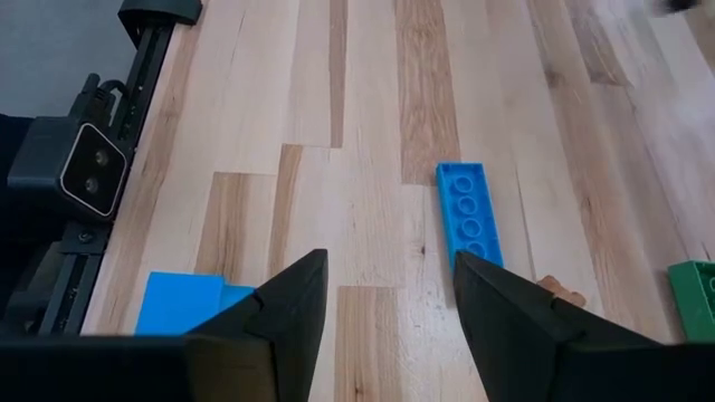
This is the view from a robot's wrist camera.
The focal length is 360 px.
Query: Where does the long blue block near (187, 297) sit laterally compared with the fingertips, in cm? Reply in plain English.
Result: The horizontal offset in the image from the tool tip to the long blue block near (187, 297) is 9.8 cm to the left.
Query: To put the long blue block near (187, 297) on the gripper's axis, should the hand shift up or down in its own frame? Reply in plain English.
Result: For pointing at the long blue block near (187, 297), the required vertical shift in the tool frame is down.
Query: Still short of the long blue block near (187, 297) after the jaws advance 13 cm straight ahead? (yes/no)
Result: no
